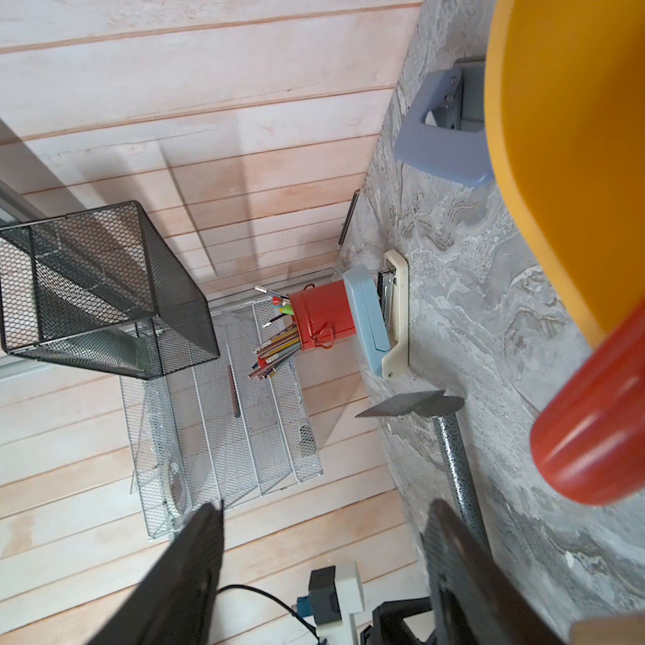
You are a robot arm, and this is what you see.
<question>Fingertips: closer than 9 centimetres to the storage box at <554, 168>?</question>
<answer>no</answer>
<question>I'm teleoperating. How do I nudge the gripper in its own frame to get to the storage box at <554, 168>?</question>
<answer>7.3 centimetres right; 7.6 centimetres up; 6.1 centimetres forward</answer>
